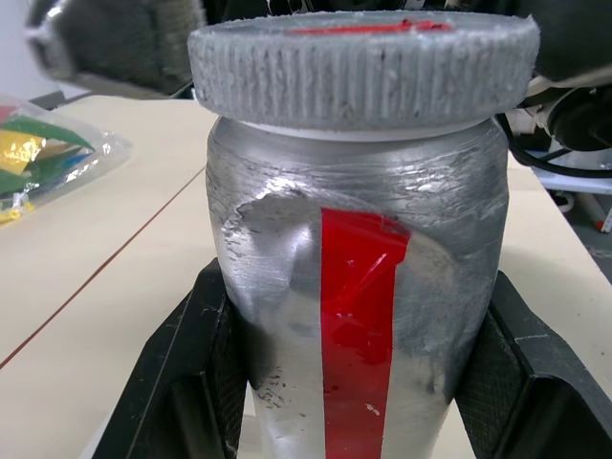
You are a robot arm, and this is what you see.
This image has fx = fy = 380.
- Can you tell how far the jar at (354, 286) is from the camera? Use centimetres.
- approx. 5.7 cm
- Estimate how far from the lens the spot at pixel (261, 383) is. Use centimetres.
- approx. 7.4 cm
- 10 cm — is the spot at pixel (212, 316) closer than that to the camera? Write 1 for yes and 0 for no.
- 1
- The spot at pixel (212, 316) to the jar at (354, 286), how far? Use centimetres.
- approx. 2.6 cm
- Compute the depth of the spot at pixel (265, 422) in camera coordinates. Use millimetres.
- approx. 82 mm
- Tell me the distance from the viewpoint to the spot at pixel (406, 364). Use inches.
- approx. 2.5 in
